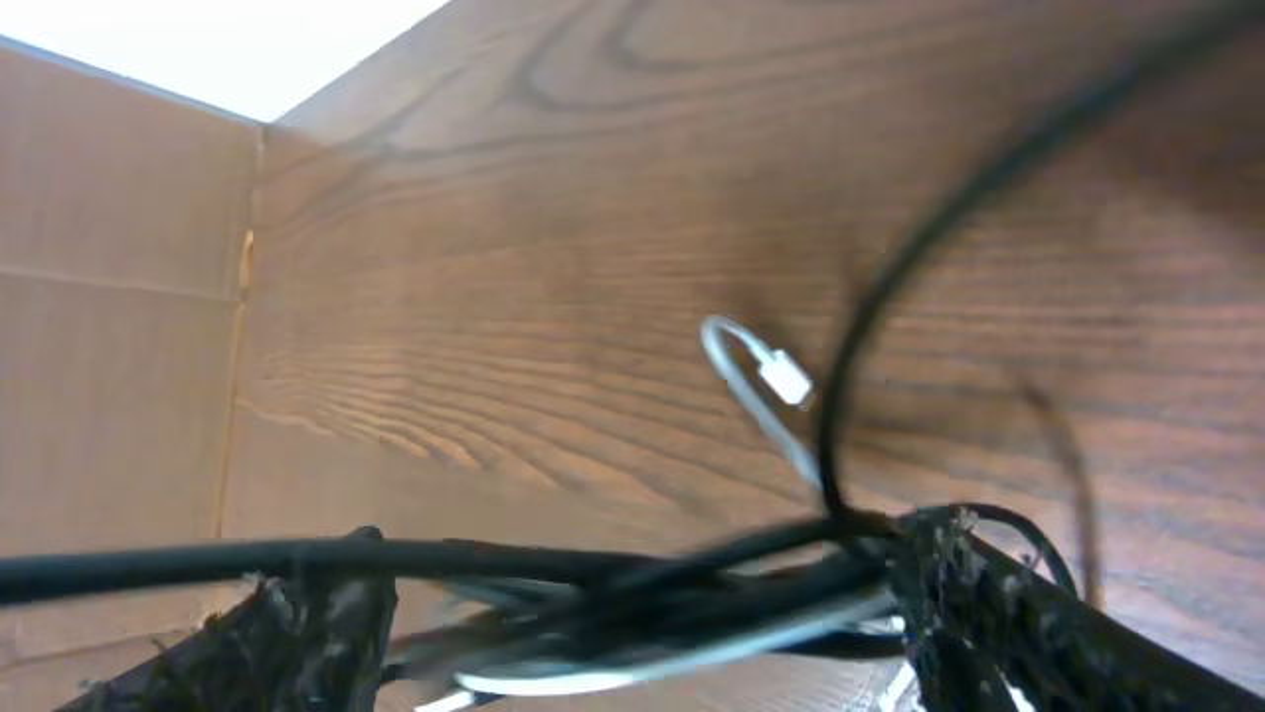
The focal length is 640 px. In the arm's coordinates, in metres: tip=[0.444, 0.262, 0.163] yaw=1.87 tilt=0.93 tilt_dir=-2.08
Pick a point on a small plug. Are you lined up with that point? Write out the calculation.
Small plug: pixel (789, 378)
Going straight down, the gripper lands at: (967, 528)
Offset right in the picture ≈ -0.062 m
Offset up in the picture ≈ 0.057 m
Picture right, in the arm's axes = (cos(yaw), sin(yaw)) = (cos(1.87), sin(1.87)) = (-0.295, 0.956)
Picture up, in the arm's axes = (-sin(yaw), cos(yaw)) = (-0.956, -0.295)
Move = offset right * picture right + offset up * picture up = -0.062 * (-0.295, 0.956) + 0.057 * (-0.956, -0.295) = (-0.036, -0.076) m
New position = tip + move = (0.444, 0.262) + (-0.036, -0.076) = (0.408, 0.186) m
Length of the move = sqrt((-0.036)^2 + (-0.076)^2) = 0.084 m
Lined up (within 0.02 m)? 0.084 >= 0.02, so no
